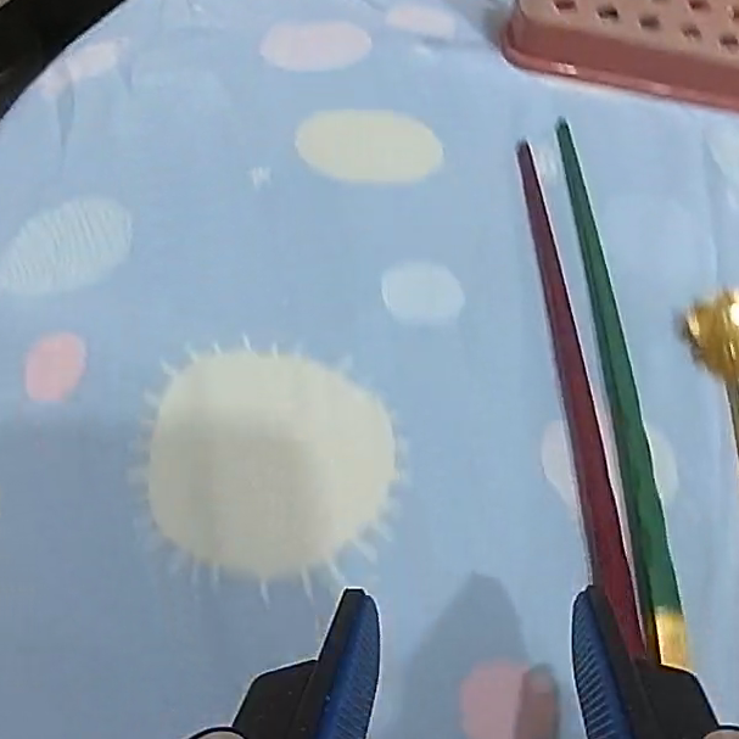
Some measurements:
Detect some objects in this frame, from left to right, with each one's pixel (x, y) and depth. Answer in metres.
dark red chopstick: [611, 571]; 0.163 m
green chopstick: [656, 586]; 0.160 m

